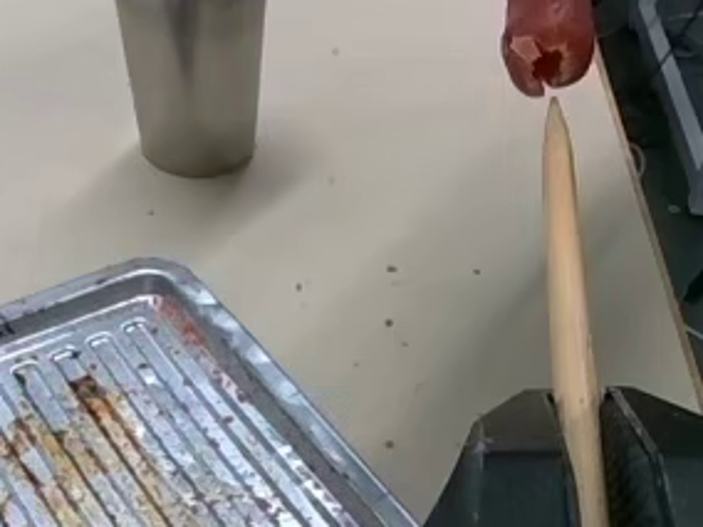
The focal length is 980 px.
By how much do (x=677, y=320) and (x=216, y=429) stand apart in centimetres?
17.1

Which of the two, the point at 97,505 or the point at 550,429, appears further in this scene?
the point at 97,505

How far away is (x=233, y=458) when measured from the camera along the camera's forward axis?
287mm

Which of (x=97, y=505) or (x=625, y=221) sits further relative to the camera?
(x=625, y=221)

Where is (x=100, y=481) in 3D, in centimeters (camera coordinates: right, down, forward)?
(-6.9, 6.1, 28.0)

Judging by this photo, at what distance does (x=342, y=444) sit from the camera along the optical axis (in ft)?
0.95

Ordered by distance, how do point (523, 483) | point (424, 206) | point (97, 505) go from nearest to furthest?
point (523, 483) < point (97, 505) < point (424, 206)

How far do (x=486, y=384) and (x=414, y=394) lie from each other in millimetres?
25

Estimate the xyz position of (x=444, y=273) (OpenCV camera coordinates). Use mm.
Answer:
(34, 4, 360)

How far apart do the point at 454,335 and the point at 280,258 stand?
7.0cm

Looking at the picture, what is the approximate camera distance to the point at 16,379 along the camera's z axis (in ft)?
1.00

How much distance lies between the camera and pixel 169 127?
1.283 ft

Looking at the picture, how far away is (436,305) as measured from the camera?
1.130ft

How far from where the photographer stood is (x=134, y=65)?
389mm

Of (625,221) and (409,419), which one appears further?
(625,221)

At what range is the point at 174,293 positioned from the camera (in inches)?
13.29

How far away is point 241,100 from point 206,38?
0.03 metres

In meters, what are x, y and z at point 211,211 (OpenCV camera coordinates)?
(-0.051, -0.019, 0.380)

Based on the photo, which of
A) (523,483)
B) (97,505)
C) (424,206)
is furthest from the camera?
(424,206)

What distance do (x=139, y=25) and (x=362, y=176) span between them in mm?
98

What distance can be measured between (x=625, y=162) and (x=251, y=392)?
21.0cm

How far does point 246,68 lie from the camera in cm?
38.9

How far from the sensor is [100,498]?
0.28m
